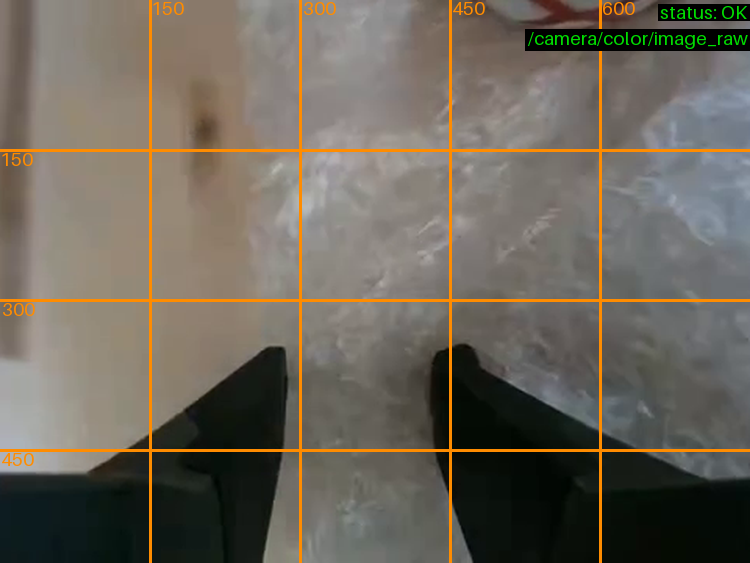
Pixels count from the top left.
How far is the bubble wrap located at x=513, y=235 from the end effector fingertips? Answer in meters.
about 0.042m
